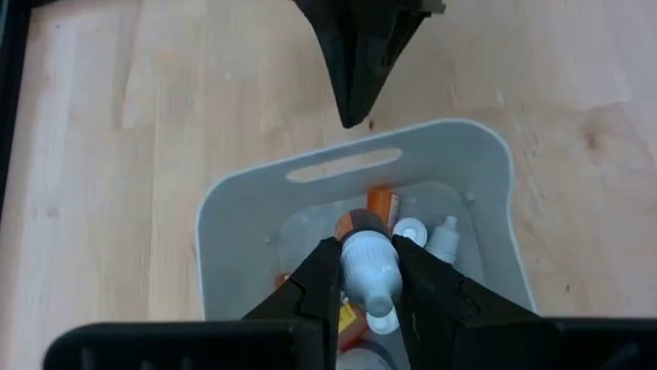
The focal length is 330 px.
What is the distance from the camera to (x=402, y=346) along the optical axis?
0.18 meters

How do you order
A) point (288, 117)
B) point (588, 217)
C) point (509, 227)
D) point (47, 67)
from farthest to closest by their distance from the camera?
point (47, 67) → point (288, 117) → point (588, 217) → point (509, 227)

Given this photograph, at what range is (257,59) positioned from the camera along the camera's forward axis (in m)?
0.25

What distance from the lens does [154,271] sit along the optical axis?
239mm

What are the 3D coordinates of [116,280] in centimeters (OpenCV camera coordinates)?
(-16.0, 6.8, 24.6)

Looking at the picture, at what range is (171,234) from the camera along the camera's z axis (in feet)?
0.79

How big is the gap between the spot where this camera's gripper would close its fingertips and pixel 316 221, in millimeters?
102

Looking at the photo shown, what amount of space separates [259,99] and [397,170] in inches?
4.85

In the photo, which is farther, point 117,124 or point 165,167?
point 117,124

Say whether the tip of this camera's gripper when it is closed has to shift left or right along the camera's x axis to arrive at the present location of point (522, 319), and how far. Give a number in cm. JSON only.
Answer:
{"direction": "right", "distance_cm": 2.2}

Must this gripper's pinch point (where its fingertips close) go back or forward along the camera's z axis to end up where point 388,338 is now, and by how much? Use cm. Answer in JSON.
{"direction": "forward", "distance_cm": 7.3}

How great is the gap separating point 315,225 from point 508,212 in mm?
110

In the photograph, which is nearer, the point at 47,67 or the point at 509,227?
the point at 509,227

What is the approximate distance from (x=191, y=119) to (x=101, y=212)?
0.340 ft

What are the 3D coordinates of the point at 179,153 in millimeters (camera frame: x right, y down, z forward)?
(-116, -27, 253)

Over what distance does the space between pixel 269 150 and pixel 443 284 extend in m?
0.18

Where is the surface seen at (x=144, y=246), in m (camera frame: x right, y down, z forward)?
(-0.139, 0.042, 0.245)

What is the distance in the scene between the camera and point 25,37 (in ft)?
1.06

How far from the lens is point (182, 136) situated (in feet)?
0.84

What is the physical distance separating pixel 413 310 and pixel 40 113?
1.222 ft

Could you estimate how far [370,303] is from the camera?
0.258ft

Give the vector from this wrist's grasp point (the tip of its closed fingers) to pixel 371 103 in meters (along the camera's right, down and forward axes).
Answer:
(0.012, -0.067, 0.076)

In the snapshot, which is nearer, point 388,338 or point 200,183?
point 388,338

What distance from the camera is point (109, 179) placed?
0.872 ft

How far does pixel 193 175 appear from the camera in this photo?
0.25m

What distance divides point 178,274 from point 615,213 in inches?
10.69

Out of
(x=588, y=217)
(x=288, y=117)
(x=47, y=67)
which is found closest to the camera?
(x=588, y=217)
